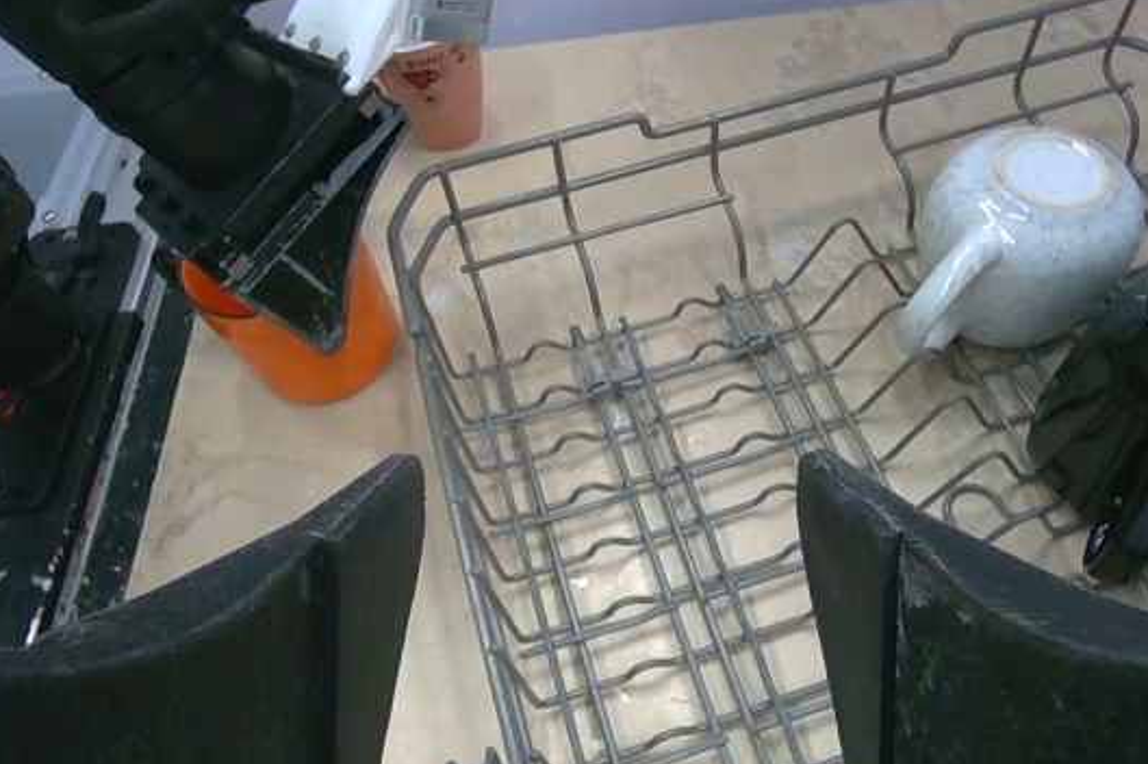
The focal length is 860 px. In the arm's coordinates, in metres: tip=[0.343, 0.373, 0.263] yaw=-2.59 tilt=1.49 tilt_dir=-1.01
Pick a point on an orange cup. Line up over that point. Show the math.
Orange cup: at (294, 370)
Spot straight below the gripper: (665, 744)
Gap right in the picture: about -0.182 m
Gap up in the picture: about 0.177 m
Picture right, in the arm's axes = (cos(yaw), sin(yaw)) = (cos(-2.59), sin(-2.59)) = (-0.852, -0.524)
Picture up, in the arm's axes = (-sin(yaw), cos(yaw)) = (0.524, -0.852)
Move = gap right * picture right + gap up * picture up = -0.182 * (-0.852, -0.524) + 0.177 * (0.524, -0.852) = (0.248, -0.055) m
Target = tip + move = (0.343, 0.373) + (0.248, -0.055) = (0.591, 0.318) m
Distance to move = sqrt(0.248^2 + (-0.055)^2) = 0.254 m
Already lined up (within 0.02 m)? 0.254 >= 0.02, so no
